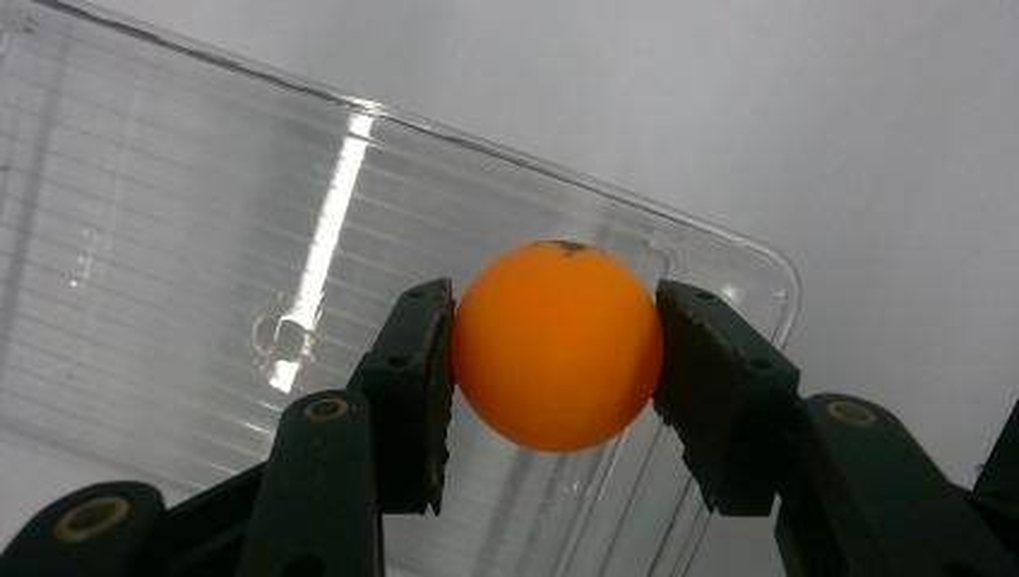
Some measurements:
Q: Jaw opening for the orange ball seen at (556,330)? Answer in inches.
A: It's about 1.3 inches across.
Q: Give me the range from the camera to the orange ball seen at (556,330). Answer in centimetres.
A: Somewhere near 7.7 centimetres.
